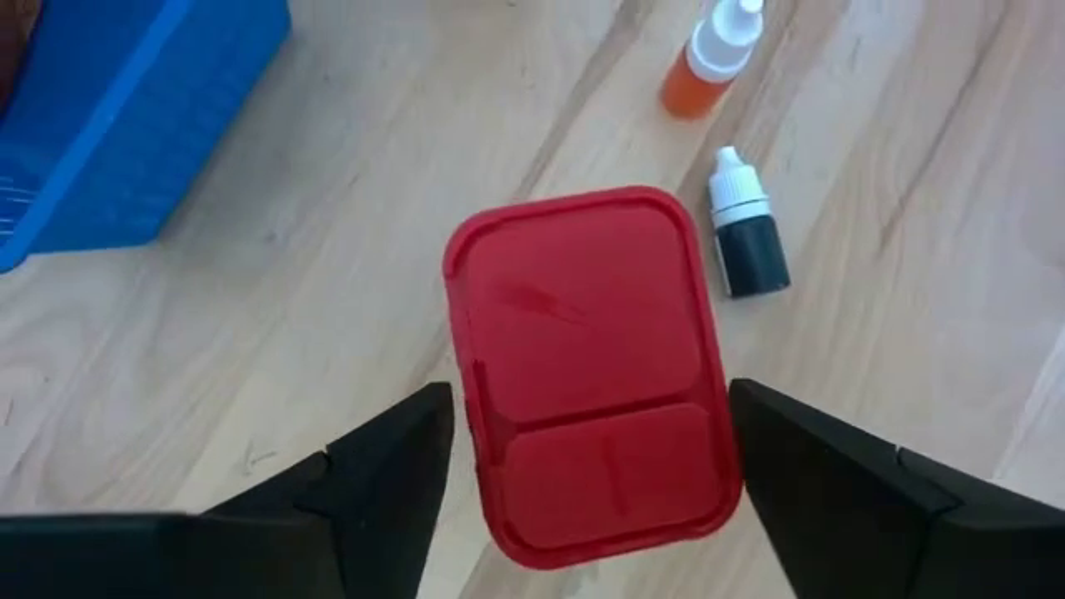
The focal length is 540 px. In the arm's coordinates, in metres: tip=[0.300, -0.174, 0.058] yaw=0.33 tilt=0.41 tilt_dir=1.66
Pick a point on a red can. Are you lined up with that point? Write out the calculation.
Red can: pixel (593, 375)
Where the gripper would land: (586, 398)
Error right in the image ≈ -0.002 m
Error up in the image ≈ 0.006 m
Image right, in the arm's axes = (cos(yaw), sin(yaw)) = (cos(0.33), sin(0.33)) = (0.946, 0.324)
Image up, in the arm's axes = (-sin(yaw), cos(yaw)) = (-0.324, 0.946)
Move = error right × image right + error up × image up = -0.002 × (0.946, 0.324) + 0.006 × (-0.324, 0.946) = (-0.004, 0.005) m
New position = tip + move = (0.300, -0.174) + (-0.004, 0.005) = (0.296, -0.169) m
Distance to move = √((-0.004)² + 0.005²) = 0.006 m
Lined up (within 0.02 m)? 0.006 < 0.02, so yes
